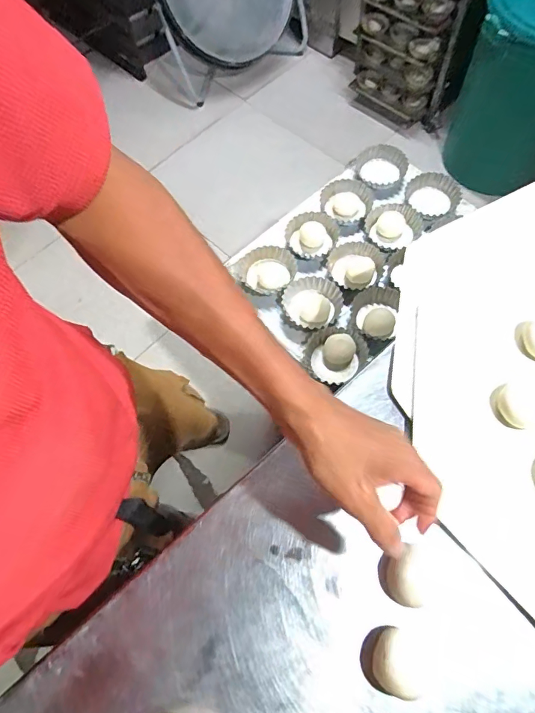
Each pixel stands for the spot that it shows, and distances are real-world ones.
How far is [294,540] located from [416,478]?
133 mm

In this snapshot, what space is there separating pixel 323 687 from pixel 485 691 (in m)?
0.129

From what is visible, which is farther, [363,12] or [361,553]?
[363,12]

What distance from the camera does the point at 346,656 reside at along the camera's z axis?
0.351 metres

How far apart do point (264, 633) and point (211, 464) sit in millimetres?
876

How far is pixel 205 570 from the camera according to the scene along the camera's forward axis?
38.1 centimetres

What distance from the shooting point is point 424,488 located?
1.062 ft

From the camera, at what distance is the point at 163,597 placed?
374 mm

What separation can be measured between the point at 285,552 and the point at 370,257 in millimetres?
544

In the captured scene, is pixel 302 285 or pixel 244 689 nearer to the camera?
pixel 244 689

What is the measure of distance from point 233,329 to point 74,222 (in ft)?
0.413

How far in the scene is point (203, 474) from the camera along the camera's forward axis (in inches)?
47.82

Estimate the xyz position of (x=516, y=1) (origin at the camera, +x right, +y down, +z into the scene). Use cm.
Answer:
(77.6, -110.8, 134.2)

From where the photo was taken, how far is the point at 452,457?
1.347 feet

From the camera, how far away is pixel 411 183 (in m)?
0.814

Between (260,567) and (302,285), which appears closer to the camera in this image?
(260,567)

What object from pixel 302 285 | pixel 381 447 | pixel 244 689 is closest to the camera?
pixel 381 447

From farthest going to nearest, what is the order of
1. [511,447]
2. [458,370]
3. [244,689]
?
[458,370] > [511,447] > [244,689]

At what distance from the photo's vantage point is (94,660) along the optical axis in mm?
361

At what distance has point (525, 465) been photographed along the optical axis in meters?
0.395

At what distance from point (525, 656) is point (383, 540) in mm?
183

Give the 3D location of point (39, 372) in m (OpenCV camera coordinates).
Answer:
(-0.149, 0.010, 0.281)

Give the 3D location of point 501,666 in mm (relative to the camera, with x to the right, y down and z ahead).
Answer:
(189, 250, 347)
